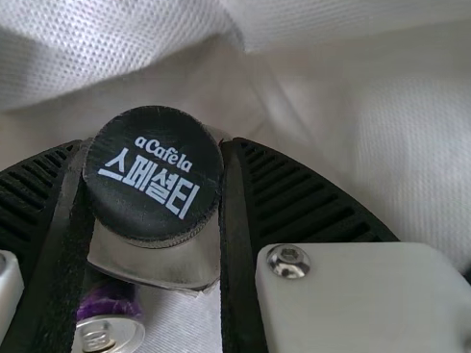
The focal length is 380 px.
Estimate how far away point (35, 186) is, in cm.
9.3
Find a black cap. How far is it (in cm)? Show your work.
Pixel: (153, 169)
Edges: (144, 246), (160, 106)
Apparent size = √((160 − 144)² + (246 − 106)²) = 141 px
Physical size ≈ 3.7 cm
Depth = focal length × physical size ÷ apparent size = 380 × 3.7 ÷ 141 = 10.0 cm
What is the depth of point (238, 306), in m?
0.062
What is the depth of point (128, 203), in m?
0.096
